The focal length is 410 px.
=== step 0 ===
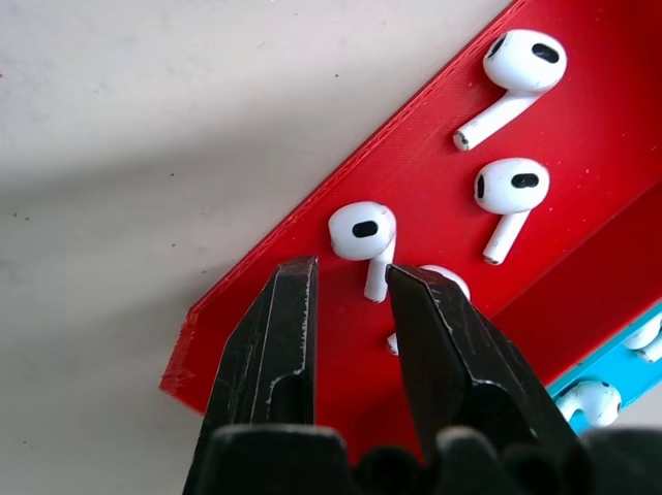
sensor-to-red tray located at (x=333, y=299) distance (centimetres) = 12
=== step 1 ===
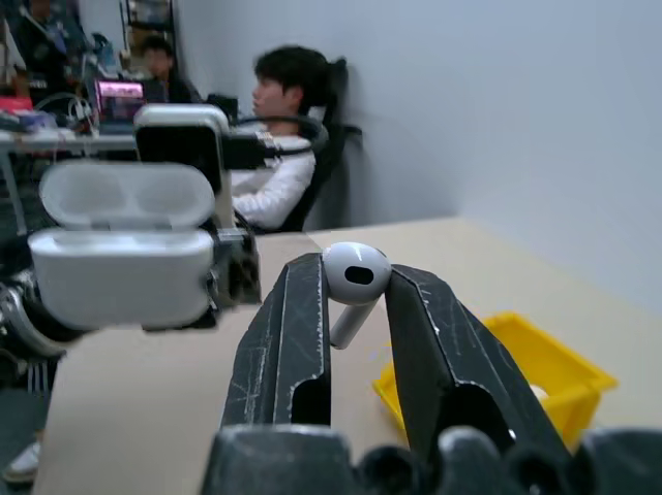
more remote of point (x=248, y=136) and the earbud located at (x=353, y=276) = point (x=248, y=136)
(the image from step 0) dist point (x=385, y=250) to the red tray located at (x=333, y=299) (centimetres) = 2
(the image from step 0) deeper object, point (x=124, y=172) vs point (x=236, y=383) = point (x=124, y=172)
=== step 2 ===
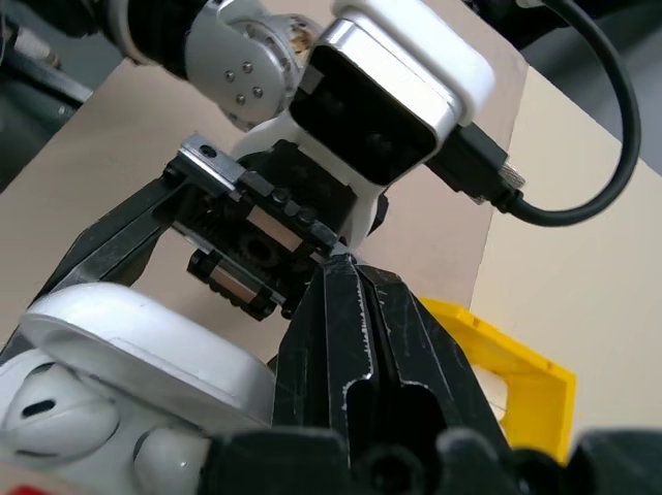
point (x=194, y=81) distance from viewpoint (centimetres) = 20
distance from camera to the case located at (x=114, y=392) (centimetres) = 8
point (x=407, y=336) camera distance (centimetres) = 7
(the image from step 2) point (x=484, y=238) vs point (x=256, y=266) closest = point (x=256, y=266)
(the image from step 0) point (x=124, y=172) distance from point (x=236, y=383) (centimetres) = 7
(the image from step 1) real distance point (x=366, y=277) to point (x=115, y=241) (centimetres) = 8
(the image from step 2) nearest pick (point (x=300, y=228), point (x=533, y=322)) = point (x=300, y=228)
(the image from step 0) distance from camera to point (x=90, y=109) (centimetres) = 9
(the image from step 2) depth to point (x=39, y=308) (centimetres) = 7
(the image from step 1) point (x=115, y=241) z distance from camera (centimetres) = 12
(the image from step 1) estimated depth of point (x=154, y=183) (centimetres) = 14
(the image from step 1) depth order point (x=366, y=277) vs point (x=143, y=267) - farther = point (x=143, y=267)
